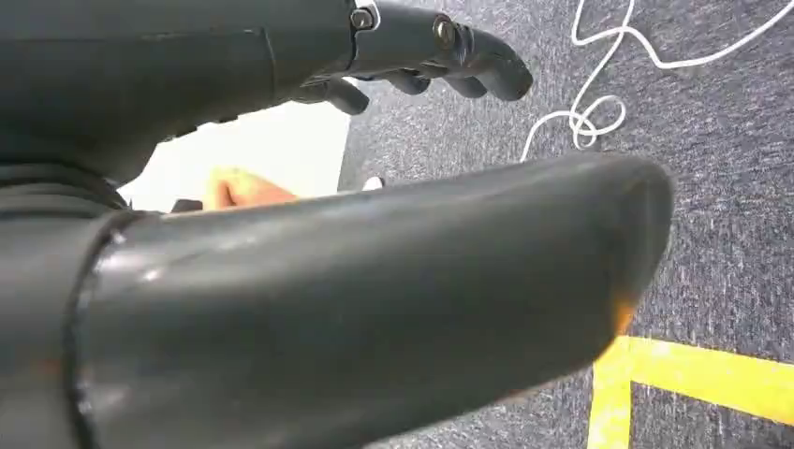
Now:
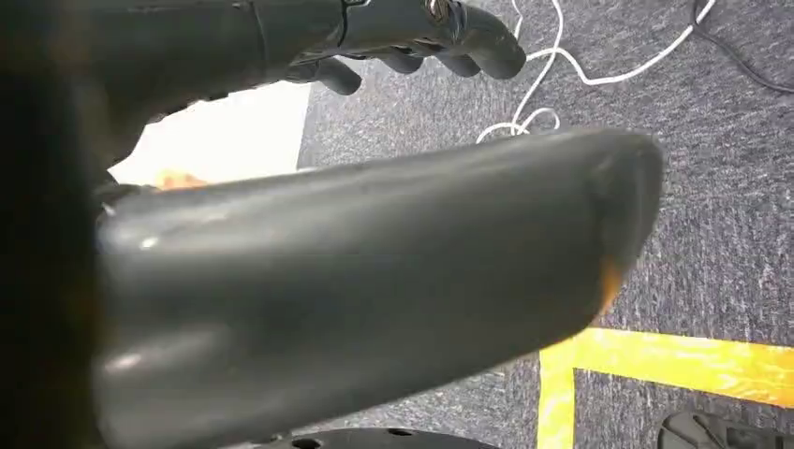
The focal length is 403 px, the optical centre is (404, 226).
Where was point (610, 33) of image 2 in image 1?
[691, 7]
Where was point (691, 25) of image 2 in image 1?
out of view
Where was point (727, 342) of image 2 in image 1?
out of view
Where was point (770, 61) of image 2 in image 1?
out of view
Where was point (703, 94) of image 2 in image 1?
out of view
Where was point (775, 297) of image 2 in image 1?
out of view
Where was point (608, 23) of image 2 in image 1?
out of view
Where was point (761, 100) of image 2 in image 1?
out of view
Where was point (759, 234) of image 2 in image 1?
out of view
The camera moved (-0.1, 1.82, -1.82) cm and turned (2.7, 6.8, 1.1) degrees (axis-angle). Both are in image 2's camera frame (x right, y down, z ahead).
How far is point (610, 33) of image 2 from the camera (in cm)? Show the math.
Same point in image 1: (691, 7)
Lens distortion: small
With the camera's turn undone = (691, 7) rotated by (-2.7, -6.8, -1.1) degrees = (615, 41)
Disparity in y = 41 - 33 = 8 px, too small to triangulate
Depth ≈ 51.4 cm
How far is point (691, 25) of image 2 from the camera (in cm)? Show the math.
Same point in image 1: out of view, so can't triangulate
Depth ≈ 44.0 cm
